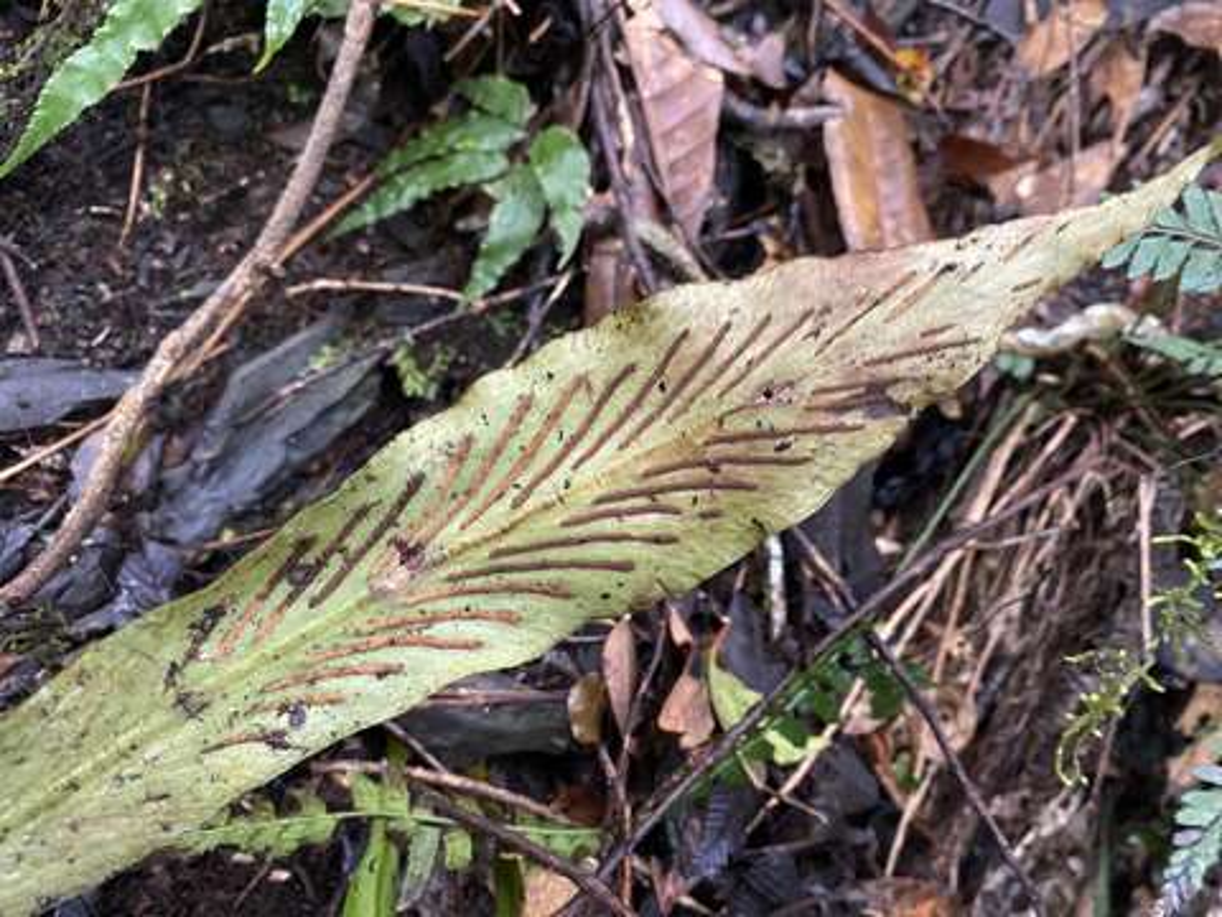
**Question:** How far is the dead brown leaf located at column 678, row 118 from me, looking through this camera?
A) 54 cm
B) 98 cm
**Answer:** A

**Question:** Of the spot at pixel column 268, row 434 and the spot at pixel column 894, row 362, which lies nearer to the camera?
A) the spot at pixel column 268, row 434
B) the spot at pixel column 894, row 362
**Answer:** B

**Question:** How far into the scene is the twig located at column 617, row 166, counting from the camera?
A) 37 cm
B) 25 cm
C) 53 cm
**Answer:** C

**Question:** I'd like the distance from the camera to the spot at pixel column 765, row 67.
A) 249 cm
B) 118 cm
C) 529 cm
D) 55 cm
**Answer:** D

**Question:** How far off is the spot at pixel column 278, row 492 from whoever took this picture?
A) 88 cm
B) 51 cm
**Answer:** B

